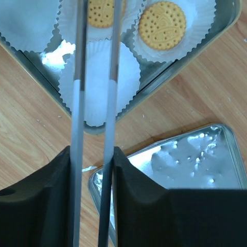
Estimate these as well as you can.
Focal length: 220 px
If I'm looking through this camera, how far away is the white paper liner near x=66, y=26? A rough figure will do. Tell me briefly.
About 21 centimetres from the camera.
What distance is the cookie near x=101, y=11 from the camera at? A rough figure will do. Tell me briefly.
22 centimetres or so.
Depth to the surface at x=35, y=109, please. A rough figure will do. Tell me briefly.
Depth: 25 centimetres.
